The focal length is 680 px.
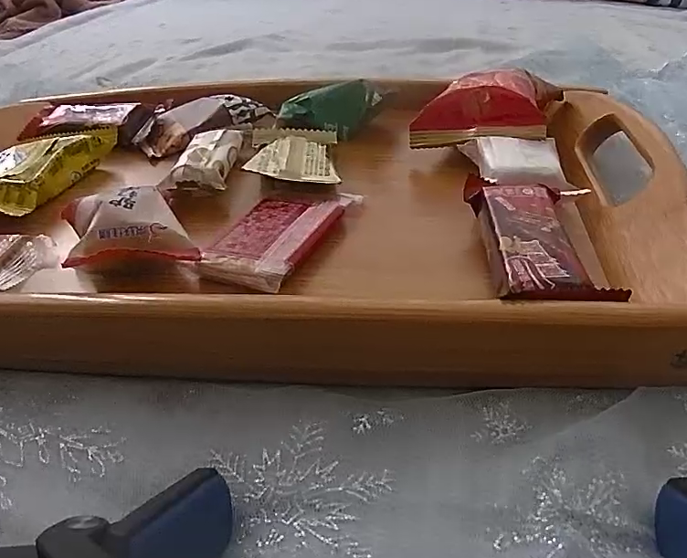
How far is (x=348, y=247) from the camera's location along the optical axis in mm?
247

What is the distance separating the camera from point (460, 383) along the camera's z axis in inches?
7.09

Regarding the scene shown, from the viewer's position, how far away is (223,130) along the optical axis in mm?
319

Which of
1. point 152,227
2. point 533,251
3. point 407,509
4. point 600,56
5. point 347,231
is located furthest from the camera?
point 600,56

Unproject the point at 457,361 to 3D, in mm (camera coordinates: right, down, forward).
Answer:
(30, 22, 177)

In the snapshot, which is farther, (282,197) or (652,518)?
(282,197)

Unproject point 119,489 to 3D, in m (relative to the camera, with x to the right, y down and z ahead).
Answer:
(-0.056, 0.050, 0.156)

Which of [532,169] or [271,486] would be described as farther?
[532,169]

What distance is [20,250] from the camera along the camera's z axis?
0.823ft

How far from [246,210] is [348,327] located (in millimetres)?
116

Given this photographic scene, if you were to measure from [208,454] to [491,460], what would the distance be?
7.0 cm

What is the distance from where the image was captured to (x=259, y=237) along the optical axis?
0.239m

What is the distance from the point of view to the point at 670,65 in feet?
1.470

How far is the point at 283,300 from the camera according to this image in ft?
0.591

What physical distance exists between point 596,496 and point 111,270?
0.180 meters

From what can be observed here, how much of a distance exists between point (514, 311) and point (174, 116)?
0.258 metres

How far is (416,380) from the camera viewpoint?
0.181m
